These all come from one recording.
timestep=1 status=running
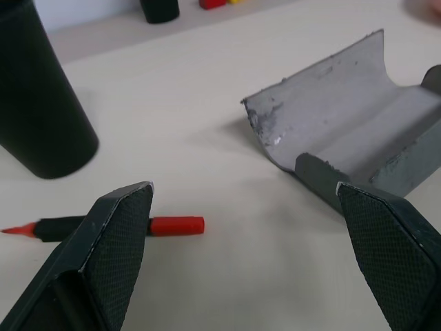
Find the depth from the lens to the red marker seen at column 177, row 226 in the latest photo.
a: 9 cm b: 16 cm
b
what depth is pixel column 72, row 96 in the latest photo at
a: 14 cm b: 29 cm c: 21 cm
c
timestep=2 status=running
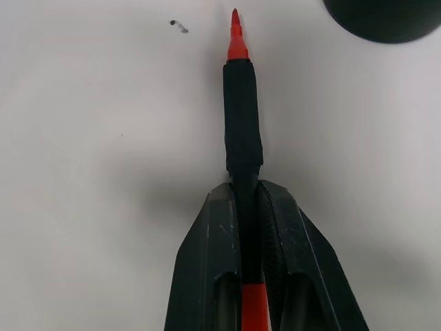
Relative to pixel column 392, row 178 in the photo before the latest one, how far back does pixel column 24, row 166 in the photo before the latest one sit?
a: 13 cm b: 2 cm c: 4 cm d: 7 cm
d
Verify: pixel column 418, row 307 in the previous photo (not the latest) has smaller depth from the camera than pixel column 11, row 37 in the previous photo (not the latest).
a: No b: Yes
b
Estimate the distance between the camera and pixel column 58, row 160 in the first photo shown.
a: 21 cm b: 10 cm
a
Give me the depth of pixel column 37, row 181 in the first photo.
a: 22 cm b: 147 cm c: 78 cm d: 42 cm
a
